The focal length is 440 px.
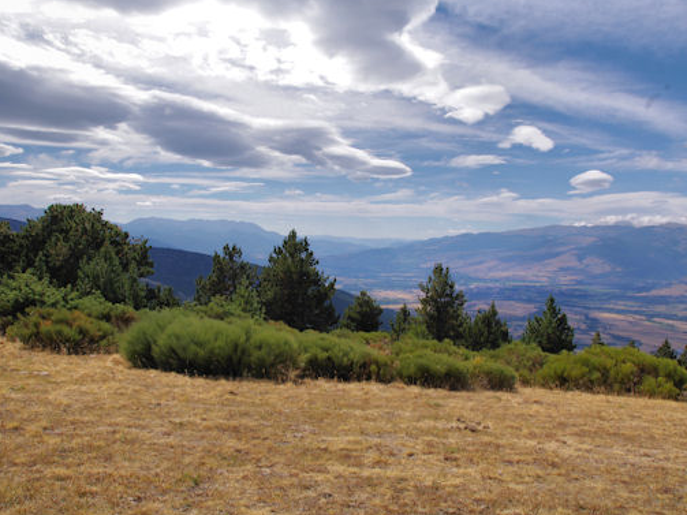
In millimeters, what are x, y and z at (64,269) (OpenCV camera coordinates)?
(-17410, 793, 26920)

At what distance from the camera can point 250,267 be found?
1846 inches

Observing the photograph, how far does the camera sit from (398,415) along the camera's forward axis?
756 centimetres

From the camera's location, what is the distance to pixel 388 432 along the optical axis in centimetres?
660

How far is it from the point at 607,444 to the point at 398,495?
4.08 meters

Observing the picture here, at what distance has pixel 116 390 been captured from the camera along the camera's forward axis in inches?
297

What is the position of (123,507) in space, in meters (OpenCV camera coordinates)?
(-1.94, 2.21, 3.82)

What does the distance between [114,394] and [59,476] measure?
322 centimetres

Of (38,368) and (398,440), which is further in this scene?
(38,368)

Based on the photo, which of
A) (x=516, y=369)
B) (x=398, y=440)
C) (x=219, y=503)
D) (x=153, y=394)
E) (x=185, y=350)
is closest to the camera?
(x=219, y=503)

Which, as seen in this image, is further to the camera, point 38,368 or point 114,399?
point 38,368

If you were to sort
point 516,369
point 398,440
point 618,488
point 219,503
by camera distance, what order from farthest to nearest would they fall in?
point 516,369 → point 398,440 → point 618,488 → point 219,503

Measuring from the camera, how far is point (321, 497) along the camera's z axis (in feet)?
14.1

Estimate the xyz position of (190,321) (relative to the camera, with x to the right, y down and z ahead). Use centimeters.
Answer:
(-377, 159, 1069)

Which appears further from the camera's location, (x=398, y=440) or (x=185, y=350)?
(x=185, y=350)

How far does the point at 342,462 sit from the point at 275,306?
28.5 metres

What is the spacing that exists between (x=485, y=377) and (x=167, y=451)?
8415mm

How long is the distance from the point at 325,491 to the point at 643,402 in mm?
9376

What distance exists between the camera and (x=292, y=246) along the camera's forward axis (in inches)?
1381

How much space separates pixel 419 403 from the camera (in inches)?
341

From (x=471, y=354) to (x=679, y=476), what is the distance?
9.57m

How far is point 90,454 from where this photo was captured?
4826mm

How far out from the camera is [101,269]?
18.2 meters
